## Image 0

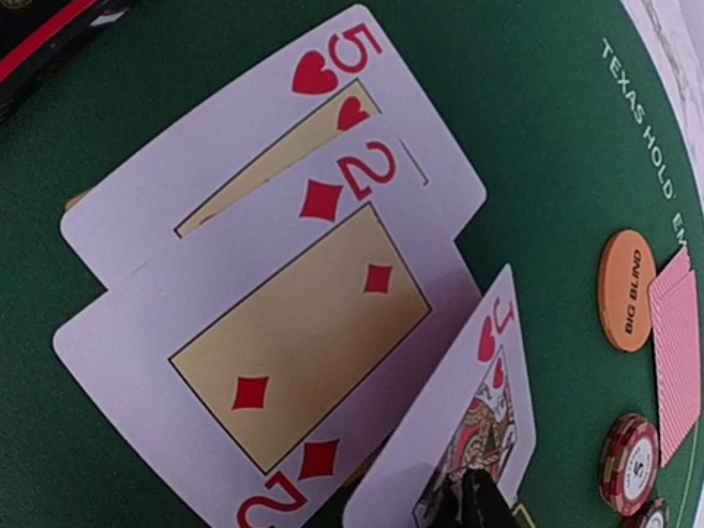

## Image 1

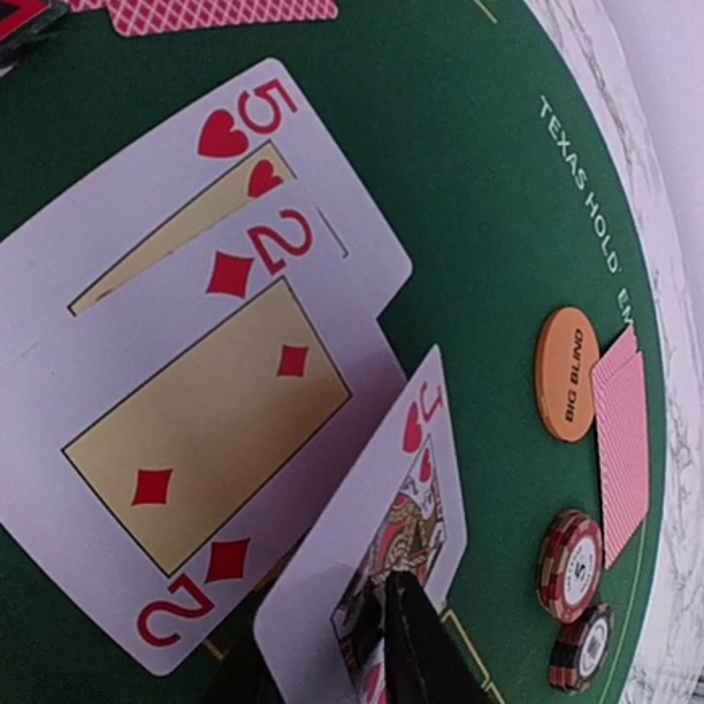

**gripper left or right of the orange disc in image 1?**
left

